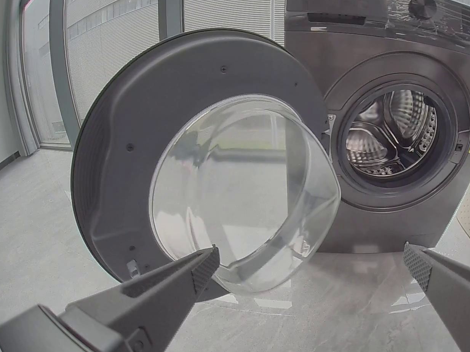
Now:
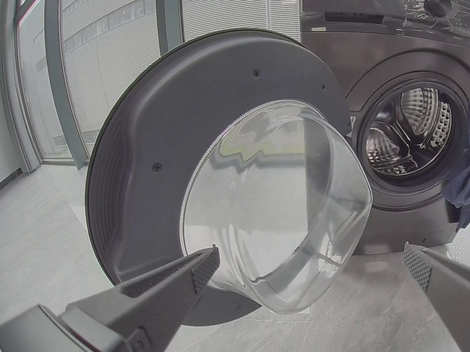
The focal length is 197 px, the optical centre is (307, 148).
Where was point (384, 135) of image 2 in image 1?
[373, 137]
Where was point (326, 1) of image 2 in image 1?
[310, 1]
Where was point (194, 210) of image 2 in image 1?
[162, 189]
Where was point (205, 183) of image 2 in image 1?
[172, 165]
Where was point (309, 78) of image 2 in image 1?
[280, 75]
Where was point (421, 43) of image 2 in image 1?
[405, 45]
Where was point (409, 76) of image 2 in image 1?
[391, 77]
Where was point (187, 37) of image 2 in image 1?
[187, 31]
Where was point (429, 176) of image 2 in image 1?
[412, 178]
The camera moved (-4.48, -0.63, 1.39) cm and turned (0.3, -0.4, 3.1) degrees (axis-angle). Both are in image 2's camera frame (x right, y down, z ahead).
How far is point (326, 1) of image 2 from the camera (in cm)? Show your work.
In image 1: (310, 1)
Lens distortion: too large to triangulate
Depth ~ 32.9 cm
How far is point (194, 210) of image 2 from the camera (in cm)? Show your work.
In image 1: (162, 189)
Lens distortion: too large to triangulate
Depth ~ 17.1 cm
